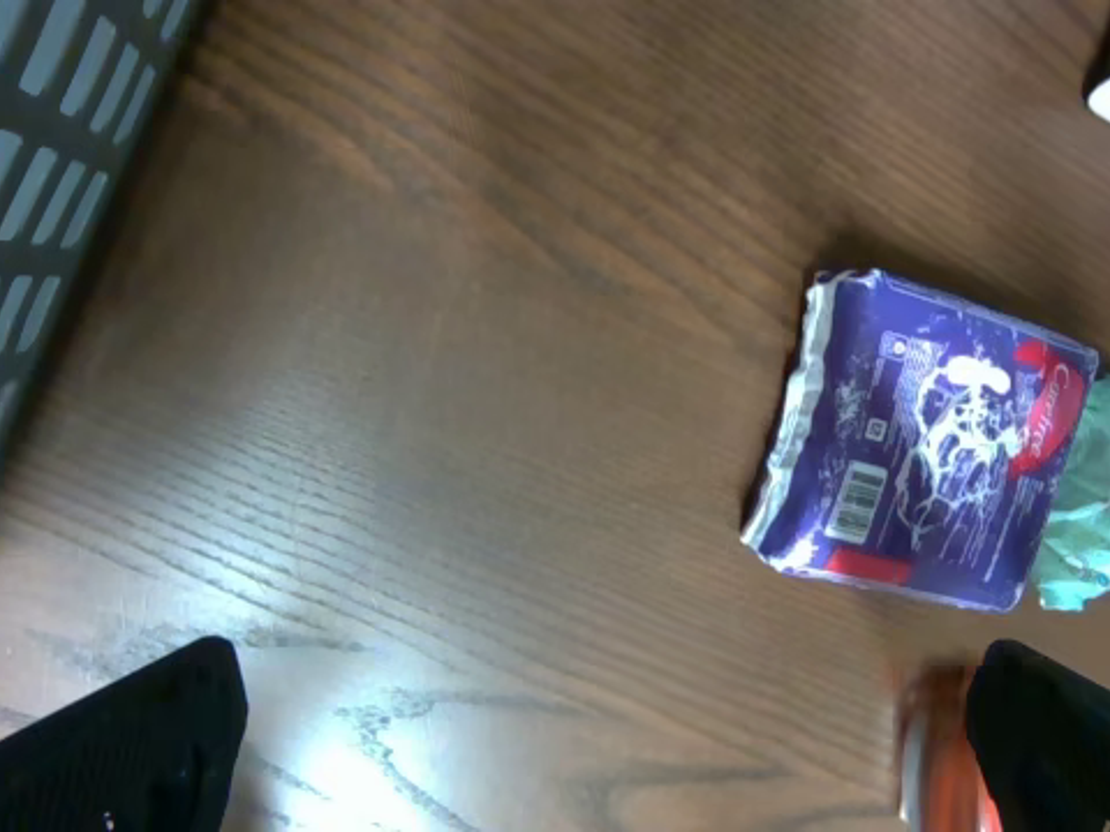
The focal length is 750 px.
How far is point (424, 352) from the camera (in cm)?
31.3
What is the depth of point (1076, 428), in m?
0.325
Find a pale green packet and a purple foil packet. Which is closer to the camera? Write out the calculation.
Pale green packet: at (1108, 500), depth: about 34.9 cm
Purple foil packet: at (933, 405), depth: about 30.2 cm
Depths: 30.2 < 34.9
Closer to the camera: purple foil packet
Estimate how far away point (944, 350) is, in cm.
30.1
